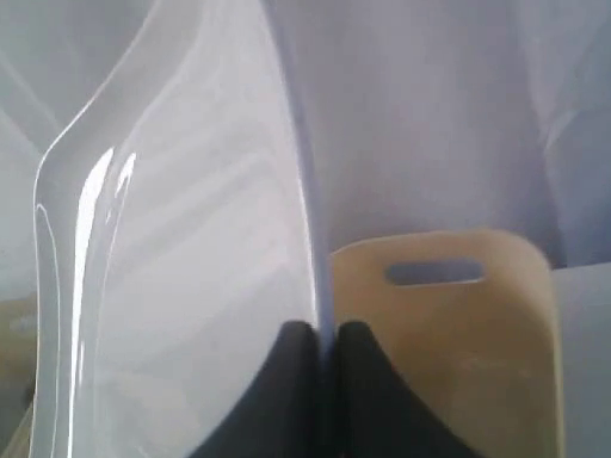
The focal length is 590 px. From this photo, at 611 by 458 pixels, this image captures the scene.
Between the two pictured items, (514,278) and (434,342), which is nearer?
(514,278)

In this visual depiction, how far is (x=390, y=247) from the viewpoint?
1.500 ft

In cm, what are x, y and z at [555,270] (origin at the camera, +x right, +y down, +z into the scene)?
(23.6, 3.9, 55.8)

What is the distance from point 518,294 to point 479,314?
5.2 cm

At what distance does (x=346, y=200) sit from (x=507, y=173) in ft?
0.517

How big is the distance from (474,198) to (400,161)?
0.273 feet

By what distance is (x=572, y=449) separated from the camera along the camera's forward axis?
0.432 metres

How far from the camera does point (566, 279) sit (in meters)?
0.540

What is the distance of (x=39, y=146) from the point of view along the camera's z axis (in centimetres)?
64.9

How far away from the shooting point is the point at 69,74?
1.899ft

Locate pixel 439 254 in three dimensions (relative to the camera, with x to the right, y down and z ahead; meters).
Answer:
(0.102, 0.019, 0.445)

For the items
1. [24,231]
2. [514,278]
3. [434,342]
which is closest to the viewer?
[514,278]

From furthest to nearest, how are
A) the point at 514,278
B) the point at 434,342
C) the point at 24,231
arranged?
the point at 24,231 > the point at 434,342 > the point at 514,278

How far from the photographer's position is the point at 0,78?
59.5 centimetres

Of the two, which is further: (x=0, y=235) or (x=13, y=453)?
(x=0, y=235)

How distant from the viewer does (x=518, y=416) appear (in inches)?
18.16

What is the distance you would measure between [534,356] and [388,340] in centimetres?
12.2

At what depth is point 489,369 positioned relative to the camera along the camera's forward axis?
50.5cm

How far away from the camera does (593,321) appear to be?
49.7 cm

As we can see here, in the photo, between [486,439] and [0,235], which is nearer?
[486,439]

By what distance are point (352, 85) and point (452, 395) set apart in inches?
11.08

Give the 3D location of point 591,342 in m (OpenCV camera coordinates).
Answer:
(0.234, 0.093, 0.485)

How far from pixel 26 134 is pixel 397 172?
15.67 inches
